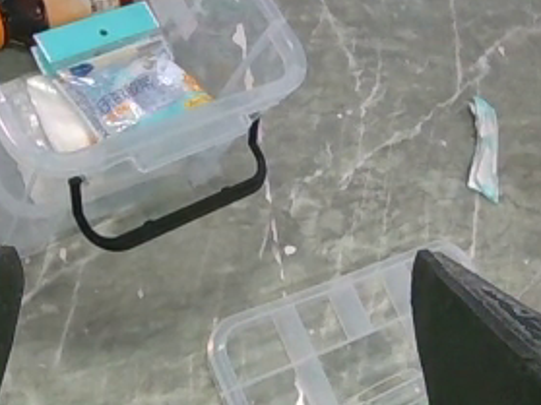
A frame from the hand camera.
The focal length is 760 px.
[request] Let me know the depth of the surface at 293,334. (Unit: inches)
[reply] That's 18.1 in.
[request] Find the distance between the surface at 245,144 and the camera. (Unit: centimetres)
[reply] The depth is 50.9 cm.
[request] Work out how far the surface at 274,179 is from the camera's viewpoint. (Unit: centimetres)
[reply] 50.8 cm or so.
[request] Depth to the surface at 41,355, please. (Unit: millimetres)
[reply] Maybe 394 mm.
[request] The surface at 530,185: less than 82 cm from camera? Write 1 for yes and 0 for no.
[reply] 1
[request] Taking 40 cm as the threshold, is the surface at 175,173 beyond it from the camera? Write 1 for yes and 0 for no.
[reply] 1
